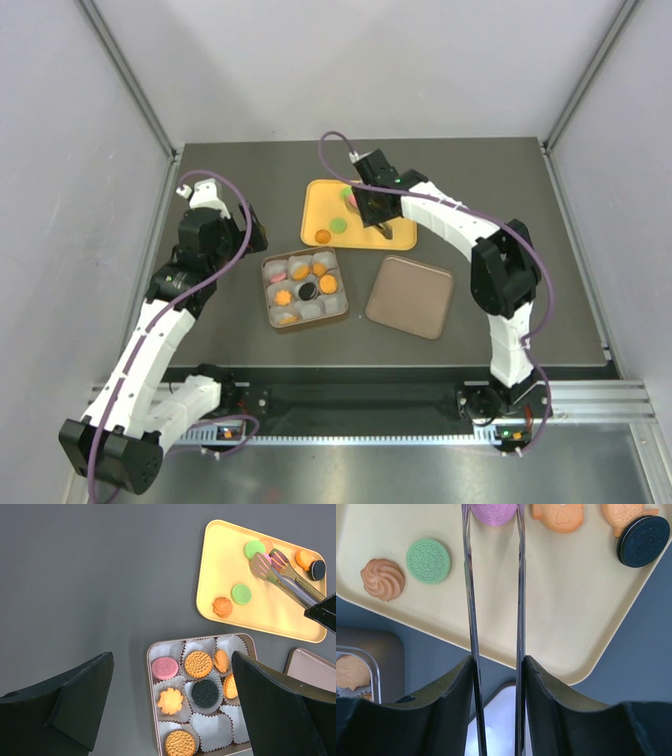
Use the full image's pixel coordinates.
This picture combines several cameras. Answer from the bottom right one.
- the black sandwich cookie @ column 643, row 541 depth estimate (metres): 0.19
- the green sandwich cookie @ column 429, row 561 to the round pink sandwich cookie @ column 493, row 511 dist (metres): 0.08
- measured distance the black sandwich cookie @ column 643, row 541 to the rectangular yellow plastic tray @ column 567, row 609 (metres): 0.09
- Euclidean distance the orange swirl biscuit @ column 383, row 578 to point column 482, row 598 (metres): 0.10
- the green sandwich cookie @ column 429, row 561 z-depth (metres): 0.20
